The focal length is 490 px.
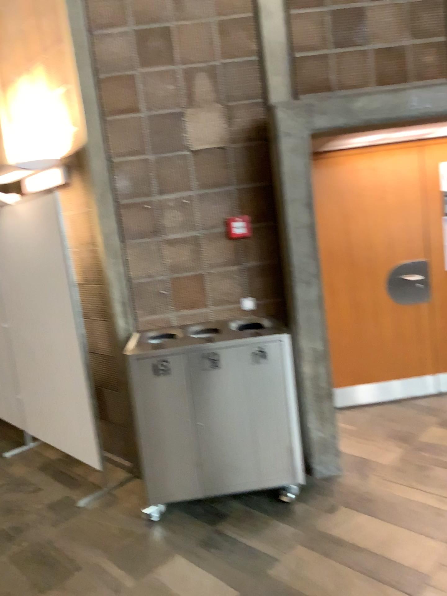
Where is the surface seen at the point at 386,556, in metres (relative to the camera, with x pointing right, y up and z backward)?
(0.76, -1.22, -2.27)

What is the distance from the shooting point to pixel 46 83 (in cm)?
317

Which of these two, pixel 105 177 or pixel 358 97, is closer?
pixel 358 97

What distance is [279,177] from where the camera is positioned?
284cm

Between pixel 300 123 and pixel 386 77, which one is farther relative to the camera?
pixel 386 77

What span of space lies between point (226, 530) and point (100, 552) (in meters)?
0.66

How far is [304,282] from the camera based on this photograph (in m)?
2.92

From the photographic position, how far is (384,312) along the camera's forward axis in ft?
13.3

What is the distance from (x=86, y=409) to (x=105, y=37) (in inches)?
91.9

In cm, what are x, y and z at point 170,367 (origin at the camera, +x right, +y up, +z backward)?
(-29, -42, -267)

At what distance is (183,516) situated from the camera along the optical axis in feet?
9.02

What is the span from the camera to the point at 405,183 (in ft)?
12.9

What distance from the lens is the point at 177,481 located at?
2783mm

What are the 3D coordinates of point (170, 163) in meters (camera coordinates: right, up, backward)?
(-0.33, 0.81, -3.11)

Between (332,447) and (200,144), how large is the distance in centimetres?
209

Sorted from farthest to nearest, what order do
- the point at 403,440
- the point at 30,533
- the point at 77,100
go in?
1. the point at 403,440
2. the point at 77,100
3. the point at 30,533

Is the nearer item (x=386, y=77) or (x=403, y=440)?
(x=386, y=77)

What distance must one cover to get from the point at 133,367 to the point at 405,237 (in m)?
2.53

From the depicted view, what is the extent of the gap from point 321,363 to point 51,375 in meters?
1.84

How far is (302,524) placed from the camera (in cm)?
258

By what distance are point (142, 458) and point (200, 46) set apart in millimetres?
2473

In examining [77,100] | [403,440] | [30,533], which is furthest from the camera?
[403,440]

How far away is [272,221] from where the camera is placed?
320cm
